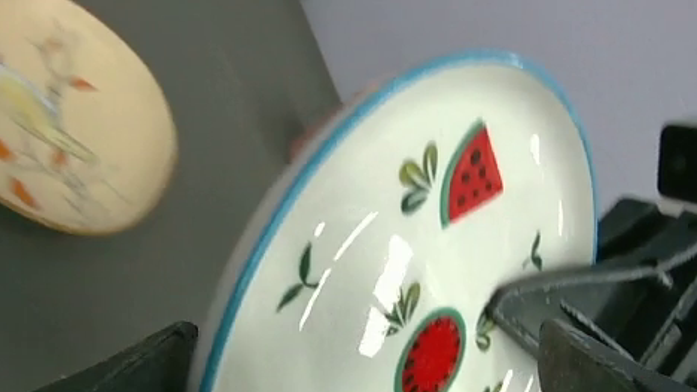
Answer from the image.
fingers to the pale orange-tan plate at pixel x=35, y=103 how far 40.7 cm
